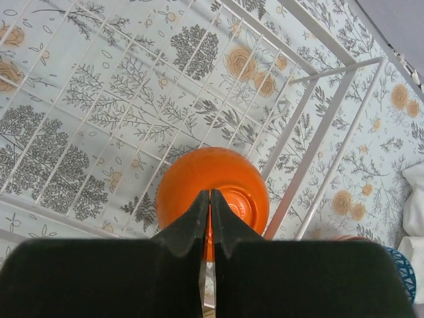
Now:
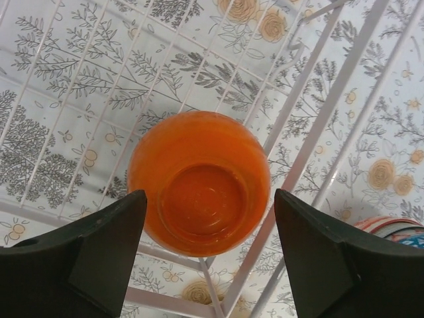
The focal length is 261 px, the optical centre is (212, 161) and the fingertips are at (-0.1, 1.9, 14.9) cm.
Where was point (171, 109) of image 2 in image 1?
[186, 143]
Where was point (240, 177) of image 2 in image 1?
[252, 198]
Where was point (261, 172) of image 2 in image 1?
[264, 195]
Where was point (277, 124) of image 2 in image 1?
[271, 160]
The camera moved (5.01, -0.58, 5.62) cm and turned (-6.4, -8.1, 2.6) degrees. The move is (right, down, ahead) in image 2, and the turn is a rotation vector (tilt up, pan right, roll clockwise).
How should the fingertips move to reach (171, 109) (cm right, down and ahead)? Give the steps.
In image 1: (186, 143)
Lens distortion: small
Corrected for the turn = (186, 143) rotated by (6.4, 8.1, -2.6) degrees = (221, 114)
Shift in x = 221 - 171 = 50 px
Pixels from centre = 221 - 212 = 9 px
Depth = (focal length · move right - pixels from centre · move ahead) / shift = (261 · 5.01 - 9 · 5.62) / 50 = (1307.61 - 50.58) / 50 = 1257.03 / 50 = 25.1 cm
Right of the camera = (x - centre x) · depth / focal length = (171 - 212) · 25.1 / 261 = -3.9 cm
Down from the camera = (y - centre y) · depth / focal length = (109 - 161) · 25.1 / 261 = -5.0 cm
Offset = (right, down, depth) - fingertips = (-3.9, -5.0, 25.1) - (-0.1, 1.9, 14.9) = (-3.8, -6.9, 10.2) cm
Would the fingertips close on that exact spot? no
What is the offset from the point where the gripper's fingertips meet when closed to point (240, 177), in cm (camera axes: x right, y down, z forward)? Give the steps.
In image 1: (252, 198)
Lens distortion: small
Corrected for the turn = (252, 198) rotated by (6.4, 8.1, -2.6) degrees = (291, 167)
Shift in x = 291 - 240 = 51 px
Pixels from centre = 291 - 212 = 79 px
Depth = (focal length · move right - pixels from centre · move ahead) / shift = (261 · 5.01 - 79 · 5.62) / 51 = (1307.61 - 443.98) / 51 = 863.63 / 51 = 16.9 cm
Right of the camera = (x - centre x) · depth / focal length = (240 - 212) · 16.9 / 261 = 1.8 cm
Down from the camera = (y - centre y) · depth / focal length = (177 - 161) · 16.9 / 261 = 1.0 cm
Offset = (right, down, depth) - fingertips = (1.8, 1.0, 16.9) - (-0.1, 1.9, 14.9) = (1.9, -0.9, 2.0) cm
Would the fingertips close on that exact spot? no
